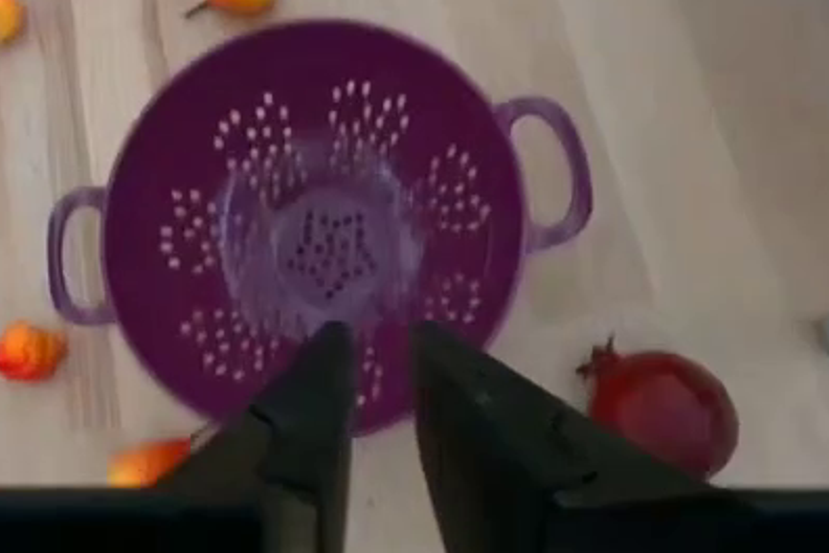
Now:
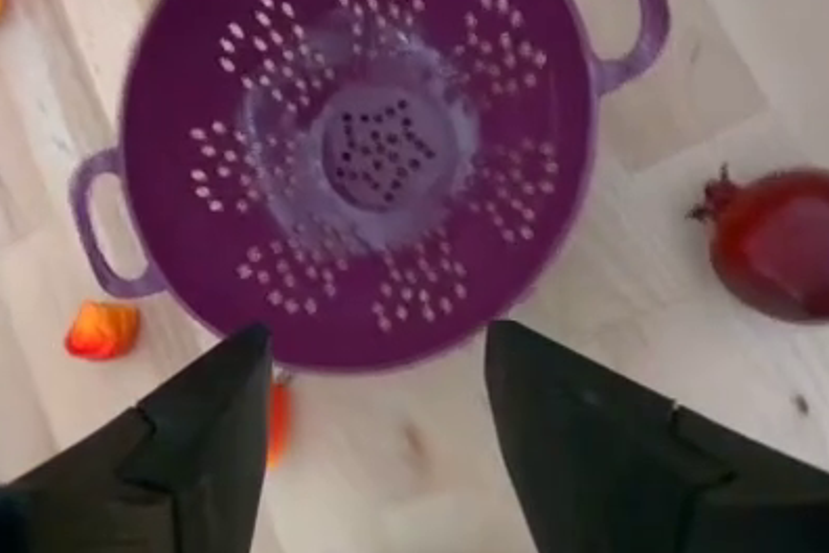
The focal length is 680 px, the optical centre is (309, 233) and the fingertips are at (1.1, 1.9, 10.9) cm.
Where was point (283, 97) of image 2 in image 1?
[258, 184]
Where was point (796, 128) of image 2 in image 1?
[671, 322]
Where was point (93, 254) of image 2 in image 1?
[55, 276]
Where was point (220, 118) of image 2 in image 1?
[200, 188]
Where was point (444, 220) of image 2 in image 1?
[374, 327]
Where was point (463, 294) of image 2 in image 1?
[376, 395]
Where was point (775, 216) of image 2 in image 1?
[643, 386]
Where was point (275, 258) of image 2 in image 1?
[216, 324]
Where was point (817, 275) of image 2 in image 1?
[667, 440]
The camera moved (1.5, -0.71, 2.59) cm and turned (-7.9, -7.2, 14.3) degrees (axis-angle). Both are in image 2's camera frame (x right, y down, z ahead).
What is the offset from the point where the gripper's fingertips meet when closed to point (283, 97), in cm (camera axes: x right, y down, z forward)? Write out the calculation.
In image 1: (258, 184)
Lens distortion: small
Corrected for the turn = (258, 184) rotated by (7.9, 7.2, -14.3) degrees = (320, 93)
Disparity in x = 320 - 283 = 37 px
Pixels from centre = 320 - 309 = 11 px
Depth = (focal length · move right - pixels from centre · move ahead) / disparity = (680 · 1.5 - 11 · 2.59) / 37 = (1020 - 28.49) / 37 = 991.51 / 37 = 26.8 cm
Right of the camera = (x - centre x) · depth / focal length = (283 - 309) · 26.8 / 680 = -1.0 cm
Down from the camera = (y - centre y) · depth / focal length = (97 - 233) · 26.8 / 680 = -5.4 cm
From the fingertips = (right, down, depth) - fingertips = (-1.0, -5.4, 26.8) - (1.1, 1.9, 10.9) = (-2.1, -7.3, 15.9) cm
If I closed now, would that point be between the fingertips? no
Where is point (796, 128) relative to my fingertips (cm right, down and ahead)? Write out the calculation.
In image 1: (671, 322)
Lens distortion: small
Corrected for the turn = (671, 322) rotated by (7.9, 7.2, -14.3) degrees = (789, 121)
Disparity in x = 789 - 796 = -7 px, too small to triangulate
Depth by eye ≈ 22.4 cm
Right of the camera ≈ 16.2 cm
Down from the camera ≈ -3.5 cm
From the fingertips = (right, down, depth) - fingertips = (16.2, -3.5, 22.4) - (1.1, 1.9, 10.9) = (15.1, -5.4, 11.5) cm
If I closed now, would that point be between the fingertips? no
